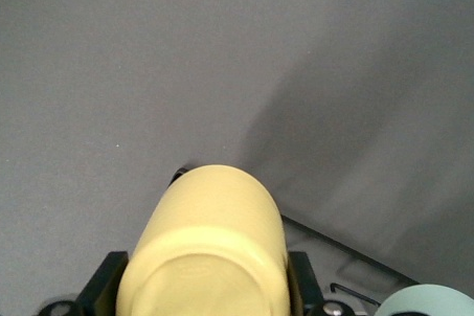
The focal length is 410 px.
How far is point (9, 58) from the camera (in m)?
0.299
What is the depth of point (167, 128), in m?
0.303
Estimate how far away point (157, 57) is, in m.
0.298
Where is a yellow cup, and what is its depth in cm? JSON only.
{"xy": [203, 305], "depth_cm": 13.0}
